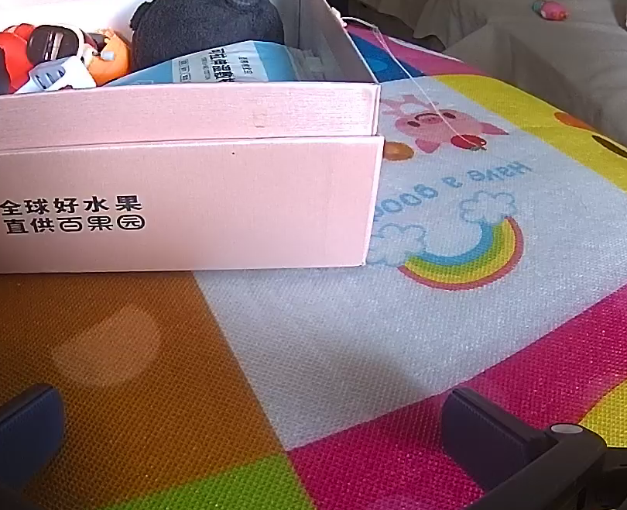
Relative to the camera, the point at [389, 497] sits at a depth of 0.134 metres.
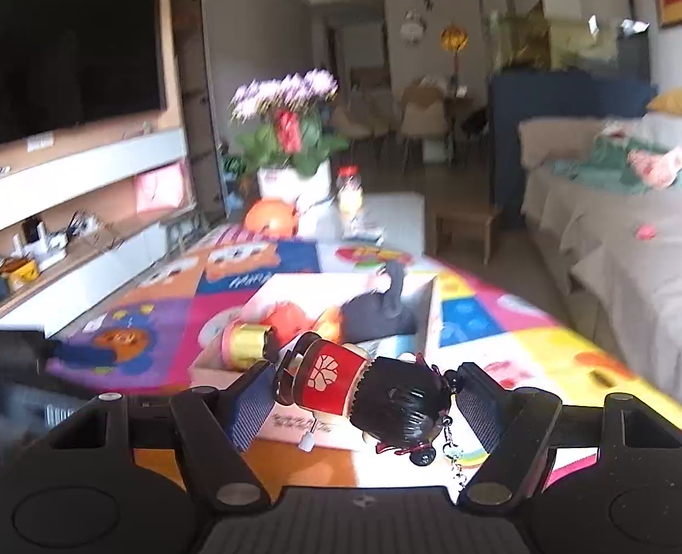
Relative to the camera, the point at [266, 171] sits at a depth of 1.428 metres.
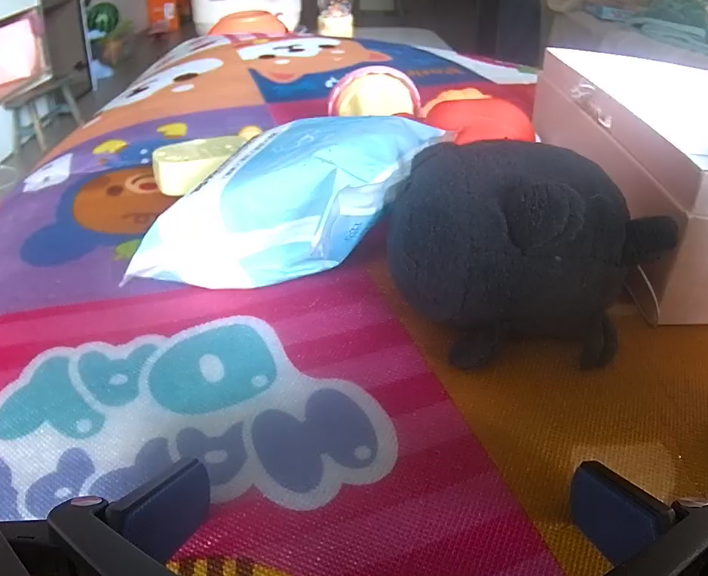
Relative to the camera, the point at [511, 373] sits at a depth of 0.182 metres.
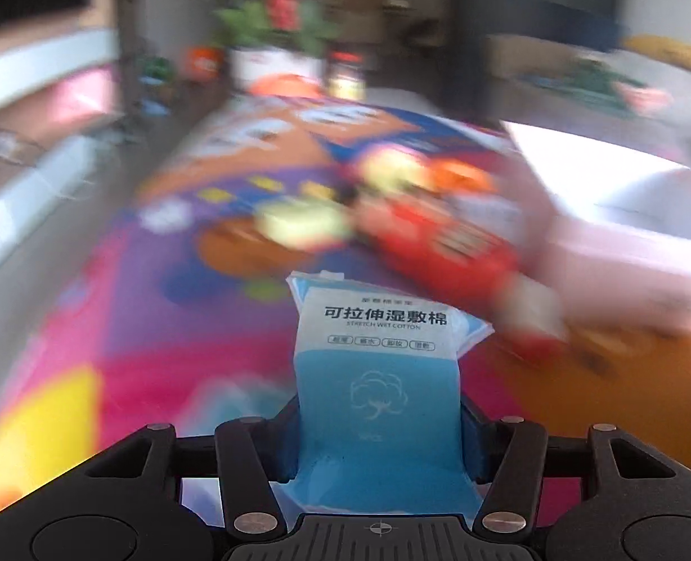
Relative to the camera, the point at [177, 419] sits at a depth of 0.167 metres.
